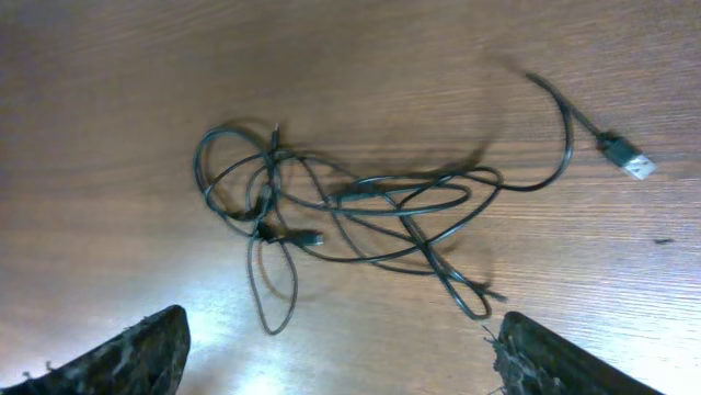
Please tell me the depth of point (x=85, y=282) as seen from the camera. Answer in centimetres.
48.7 centimetres

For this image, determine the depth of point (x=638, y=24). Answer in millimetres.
229 millimetres

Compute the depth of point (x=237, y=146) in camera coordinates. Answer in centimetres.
36.6 centimetres

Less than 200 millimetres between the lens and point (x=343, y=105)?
no

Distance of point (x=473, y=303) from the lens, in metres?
0.280 metres

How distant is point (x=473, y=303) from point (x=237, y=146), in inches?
10.5 inches

